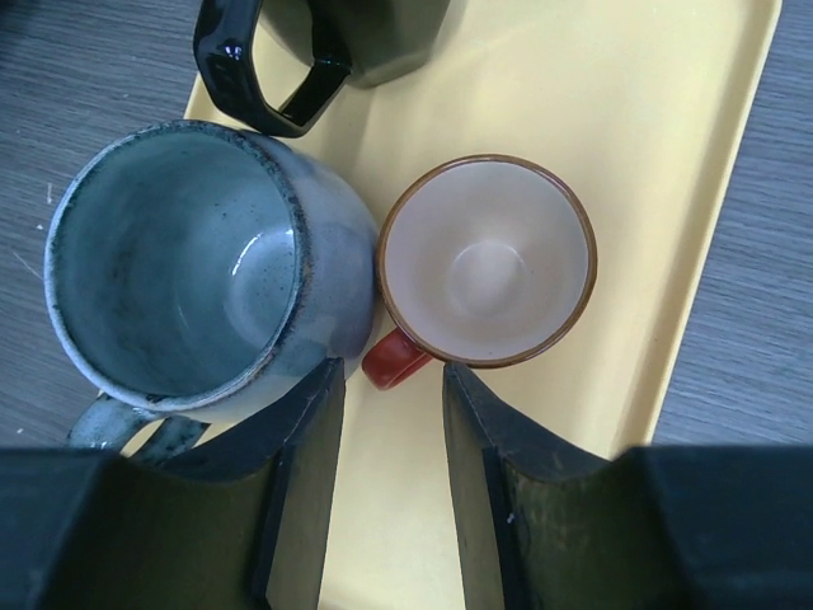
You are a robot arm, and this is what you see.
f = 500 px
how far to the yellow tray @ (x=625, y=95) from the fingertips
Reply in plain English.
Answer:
My estimate: 141 millimetres.
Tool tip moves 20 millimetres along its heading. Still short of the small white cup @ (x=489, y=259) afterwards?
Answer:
Yes
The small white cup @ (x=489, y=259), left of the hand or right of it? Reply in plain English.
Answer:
Right, as far as I can tell.
